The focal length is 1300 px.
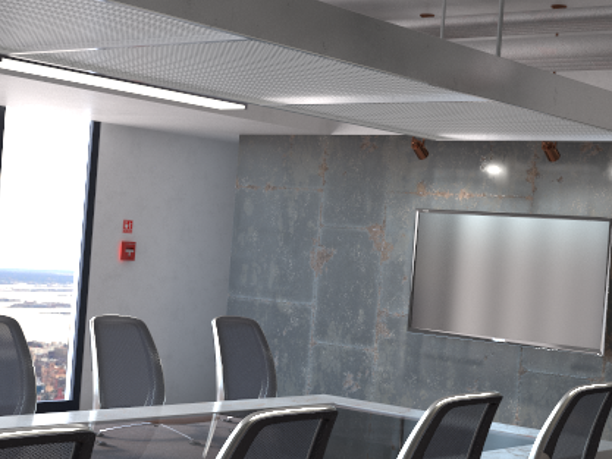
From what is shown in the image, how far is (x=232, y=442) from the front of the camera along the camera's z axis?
137 inches

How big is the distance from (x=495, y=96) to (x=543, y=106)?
44cm

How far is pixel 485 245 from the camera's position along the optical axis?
968cm

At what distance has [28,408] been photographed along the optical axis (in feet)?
20.6

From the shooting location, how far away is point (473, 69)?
5.52 meters

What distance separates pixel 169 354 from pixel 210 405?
545cm

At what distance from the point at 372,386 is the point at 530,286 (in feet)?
5.48

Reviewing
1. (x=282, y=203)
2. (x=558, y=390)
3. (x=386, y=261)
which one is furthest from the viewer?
(x=282, y=203)

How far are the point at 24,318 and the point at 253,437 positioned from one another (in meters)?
7.56

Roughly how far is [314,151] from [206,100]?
2.96 m

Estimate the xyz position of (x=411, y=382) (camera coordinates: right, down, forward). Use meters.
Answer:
(0.82, 1.19, 10.16)

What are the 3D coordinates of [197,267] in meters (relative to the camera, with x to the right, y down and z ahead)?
(-1.03, 0.36, 12.32)

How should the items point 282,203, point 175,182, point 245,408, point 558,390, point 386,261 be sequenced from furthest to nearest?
point 175,182, point 282,203, point 386,261, point 558,390, point 245,408

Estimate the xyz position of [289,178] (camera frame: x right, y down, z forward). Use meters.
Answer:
(-0.14, -0.43, 11.01)

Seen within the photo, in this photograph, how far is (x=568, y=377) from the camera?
9360 millimetres

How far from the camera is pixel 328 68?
203 inches

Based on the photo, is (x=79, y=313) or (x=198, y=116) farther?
(x=79, y=313)

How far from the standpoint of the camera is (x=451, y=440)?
4481 millimetres

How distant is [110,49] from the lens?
16.5 ft

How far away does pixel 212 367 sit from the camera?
12.6 meters

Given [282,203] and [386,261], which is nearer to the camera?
[386,261]

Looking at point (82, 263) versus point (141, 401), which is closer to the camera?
point (141, 401)

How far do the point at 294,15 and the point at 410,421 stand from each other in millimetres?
2809
